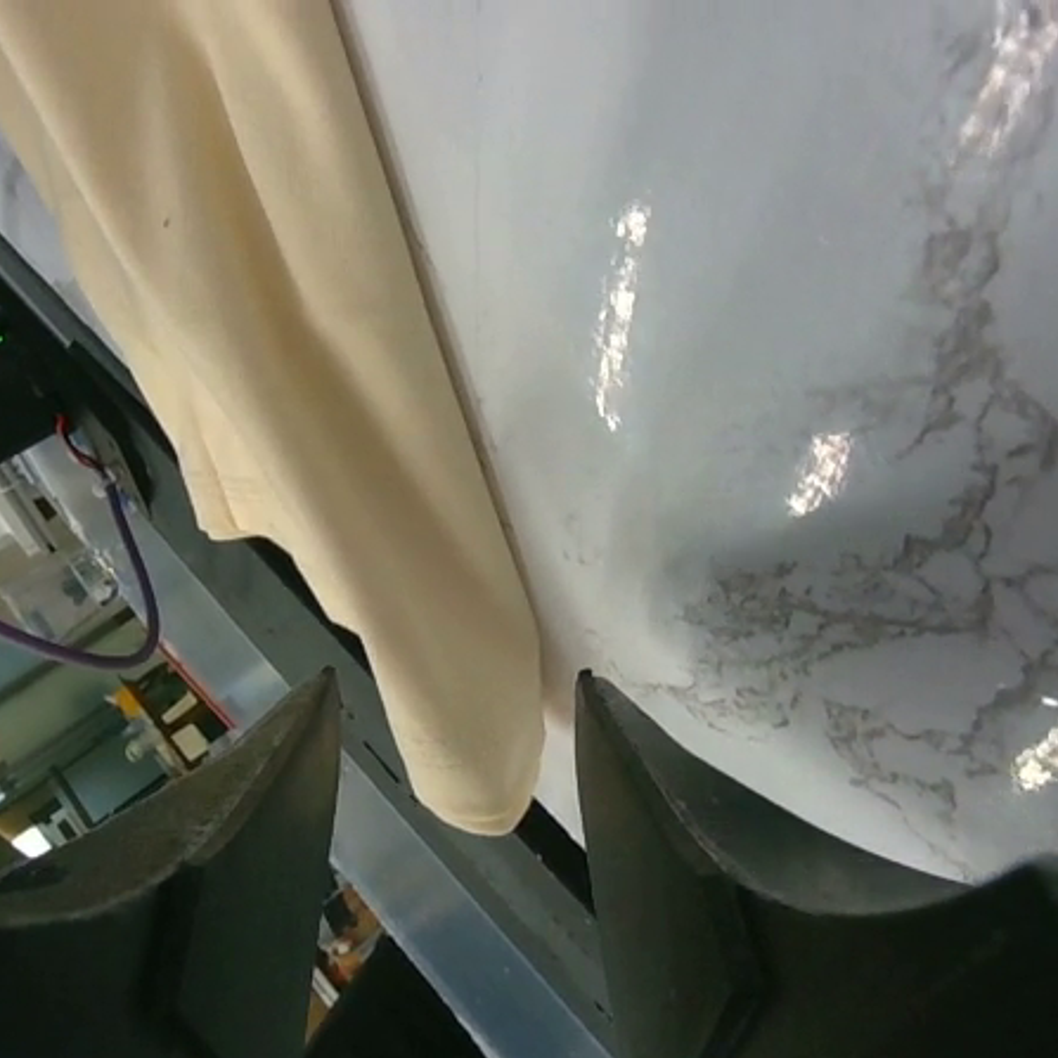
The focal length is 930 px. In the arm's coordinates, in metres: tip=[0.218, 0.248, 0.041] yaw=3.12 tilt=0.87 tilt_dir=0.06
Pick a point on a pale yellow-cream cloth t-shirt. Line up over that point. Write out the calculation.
Pale yellow-cream cloth t-shirt: pixel (190, 136)
Spot straight below the gripper: (601, 588)
Offset right in the picture ≈ -0.081 m
Offset up in the picture ≈ 0.055 m
Picture right, in the arm's axes = (cos(yaw), sin(yaw)) = (cos(3.12), sin(3.12)) = (-1.000, 0.022)
Picture up, in the arm's axes = (-sin(yaw), cos(yaw)) = (-0.022, -1.000)
Move = offset right · picture right + offset up · picture up = -0.081 · (-1.000, 0.022) + 0.055 · (-0.022, -1.000) = (0.080, -0.057) m
Goal = tip + move = (0.218, 0.248) + (0.080, -0.057) = (0.298, 0.191) m
Length of the move = √(0.080² + (-0.057)²) = 0.098 m
Lined up before the move (within 0.02 m)? 0.098 ≥ 0.02, so no
